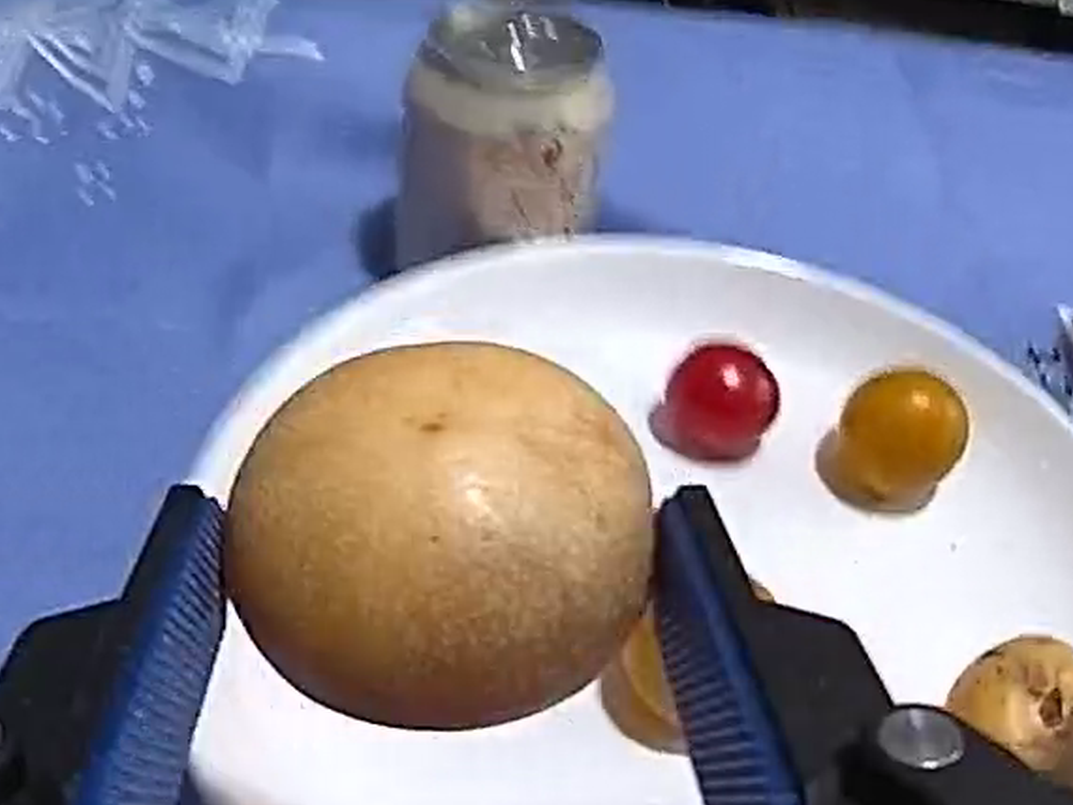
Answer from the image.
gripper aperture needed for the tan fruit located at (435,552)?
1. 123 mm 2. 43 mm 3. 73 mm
2

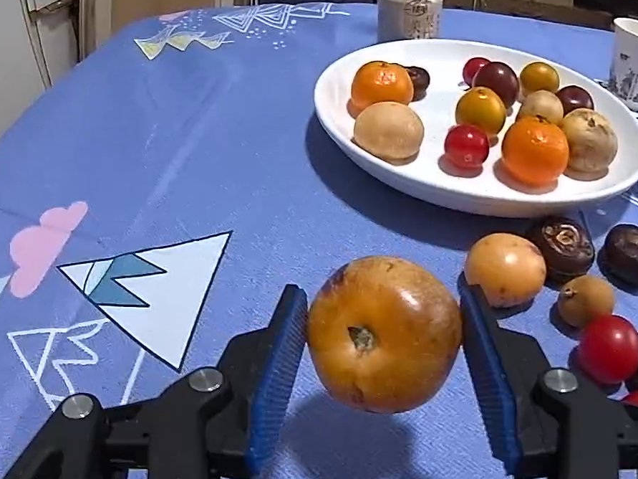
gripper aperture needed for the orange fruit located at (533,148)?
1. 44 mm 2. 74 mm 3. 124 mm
1

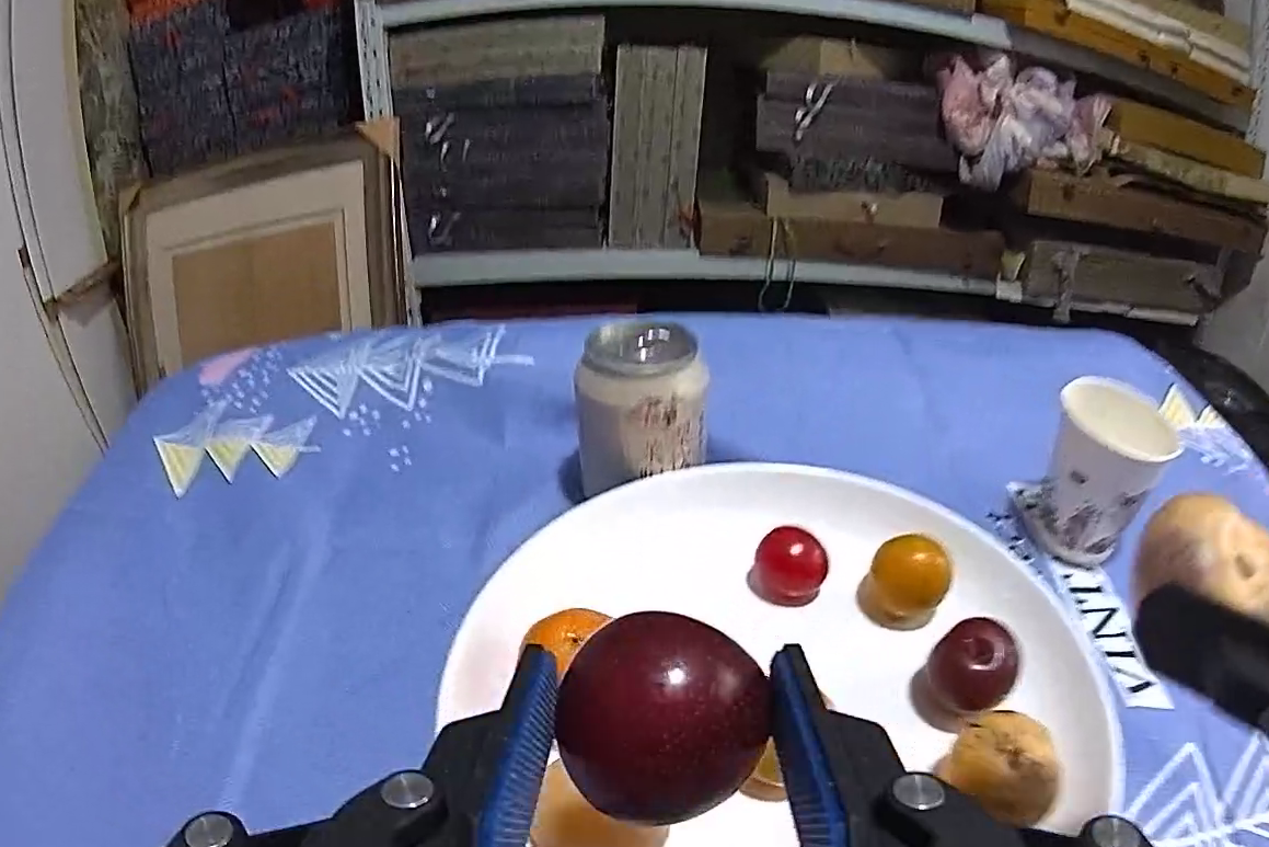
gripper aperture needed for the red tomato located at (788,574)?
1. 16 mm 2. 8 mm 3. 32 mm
3

